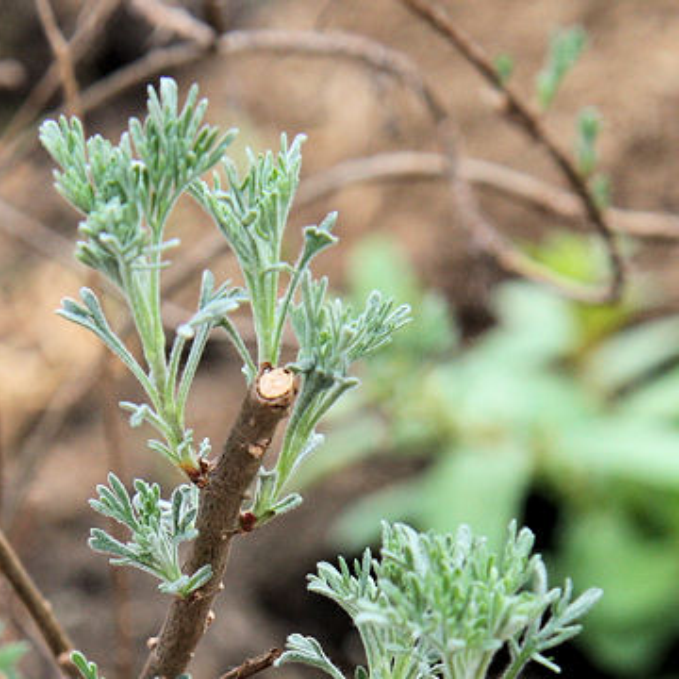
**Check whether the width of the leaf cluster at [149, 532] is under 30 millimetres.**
yes

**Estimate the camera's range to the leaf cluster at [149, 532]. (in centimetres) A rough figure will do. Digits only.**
26

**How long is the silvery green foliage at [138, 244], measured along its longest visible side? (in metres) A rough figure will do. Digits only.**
0.05

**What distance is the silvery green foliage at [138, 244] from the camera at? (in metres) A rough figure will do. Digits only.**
0.25

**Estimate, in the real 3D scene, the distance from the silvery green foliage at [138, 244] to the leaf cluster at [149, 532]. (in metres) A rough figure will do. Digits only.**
0.04

